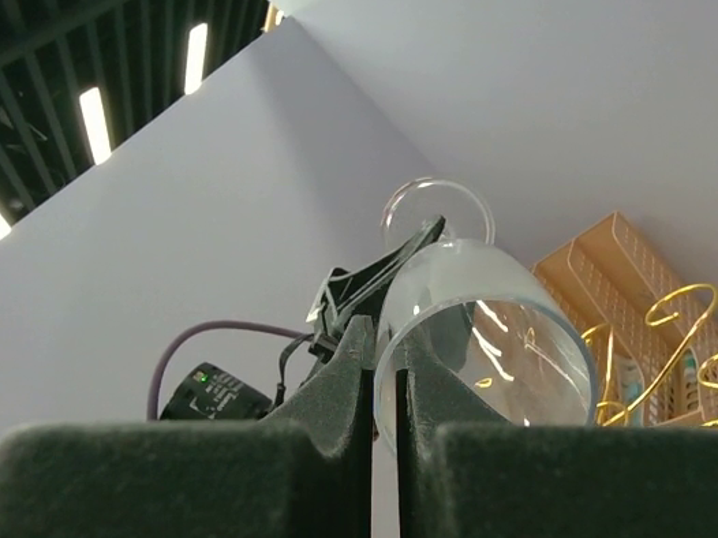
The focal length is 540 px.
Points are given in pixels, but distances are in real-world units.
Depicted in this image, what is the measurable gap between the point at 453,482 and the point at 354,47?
104.2 centimetres

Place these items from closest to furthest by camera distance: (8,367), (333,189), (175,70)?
(8,367)
(333,189)
(175,70)

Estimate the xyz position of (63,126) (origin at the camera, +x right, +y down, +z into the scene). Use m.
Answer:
(-1.706, -0.825, 3.176)

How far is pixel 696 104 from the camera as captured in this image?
622 mm

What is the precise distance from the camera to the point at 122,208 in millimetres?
914

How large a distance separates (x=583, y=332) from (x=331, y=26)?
710 mm

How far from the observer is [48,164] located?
3298 mm

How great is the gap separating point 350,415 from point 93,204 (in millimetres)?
941

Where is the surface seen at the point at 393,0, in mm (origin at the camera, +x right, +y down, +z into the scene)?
(55, -425, 843)

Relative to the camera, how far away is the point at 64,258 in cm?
87.7

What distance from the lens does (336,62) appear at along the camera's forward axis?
3.469ft

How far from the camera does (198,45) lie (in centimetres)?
359.5

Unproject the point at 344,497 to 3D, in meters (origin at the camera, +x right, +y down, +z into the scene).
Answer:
(-0.001, 0.023, 0.054)

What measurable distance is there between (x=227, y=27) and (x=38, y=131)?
4.711 ft

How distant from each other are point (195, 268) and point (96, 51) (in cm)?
257.0

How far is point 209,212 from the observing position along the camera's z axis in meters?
0.945

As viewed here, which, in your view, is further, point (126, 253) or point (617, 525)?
point (126, 253)

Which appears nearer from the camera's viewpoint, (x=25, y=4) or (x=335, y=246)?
(x=335, y=246)

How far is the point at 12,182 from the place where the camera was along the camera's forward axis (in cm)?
314.1

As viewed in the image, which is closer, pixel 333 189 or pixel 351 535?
pixel 351 535

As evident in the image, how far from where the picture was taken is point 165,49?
134.55 inches

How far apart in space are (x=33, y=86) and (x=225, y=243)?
2.447 meters

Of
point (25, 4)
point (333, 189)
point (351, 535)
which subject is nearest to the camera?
point (351, 535)
